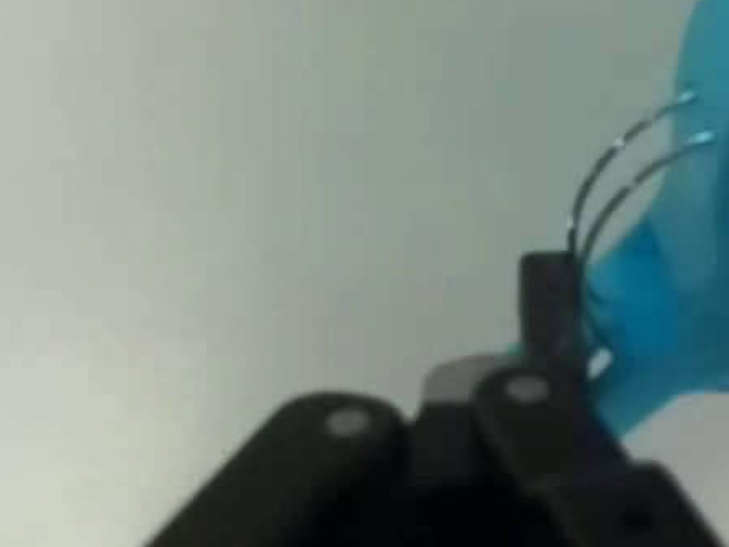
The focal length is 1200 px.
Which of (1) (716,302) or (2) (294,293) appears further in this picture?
(2) (294,293)

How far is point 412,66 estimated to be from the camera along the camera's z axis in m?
0.204

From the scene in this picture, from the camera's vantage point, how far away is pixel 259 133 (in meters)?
0.213

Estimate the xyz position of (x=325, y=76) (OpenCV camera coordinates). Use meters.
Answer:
(-0.006, -0.034, 0.204)

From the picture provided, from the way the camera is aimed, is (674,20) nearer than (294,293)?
Yes

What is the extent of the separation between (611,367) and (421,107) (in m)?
0.072

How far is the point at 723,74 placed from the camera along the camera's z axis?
0.135 m

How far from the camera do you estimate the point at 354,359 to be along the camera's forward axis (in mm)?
263

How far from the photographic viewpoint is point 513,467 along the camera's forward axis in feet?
0.365

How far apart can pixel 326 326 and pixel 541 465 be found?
14.5 cm

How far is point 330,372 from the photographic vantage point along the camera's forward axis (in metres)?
0.265

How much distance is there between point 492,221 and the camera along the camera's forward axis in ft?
0.768

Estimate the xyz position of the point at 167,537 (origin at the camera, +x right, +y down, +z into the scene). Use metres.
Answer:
(-0.016, 0.022, 0.107)

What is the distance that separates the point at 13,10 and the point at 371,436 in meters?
0.108

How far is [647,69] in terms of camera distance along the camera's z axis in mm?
208

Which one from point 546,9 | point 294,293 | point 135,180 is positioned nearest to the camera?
point 546,9

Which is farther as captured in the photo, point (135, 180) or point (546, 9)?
point (135, 180)

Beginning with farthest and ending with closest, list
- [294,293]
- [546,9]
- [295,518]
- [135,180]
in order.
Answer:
[294,293] → [135,180] → [546,9] → [295,518]

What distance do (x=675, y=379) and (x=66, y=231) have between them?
12.1cm

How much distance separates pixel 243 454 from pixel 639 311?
62mm

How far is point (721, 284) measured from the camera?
0.148 m

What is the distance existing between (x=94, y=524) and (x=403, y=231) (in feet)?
0.389

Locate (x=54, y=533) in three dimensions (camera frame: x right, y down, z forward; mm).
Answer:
(-72, 61, 301)
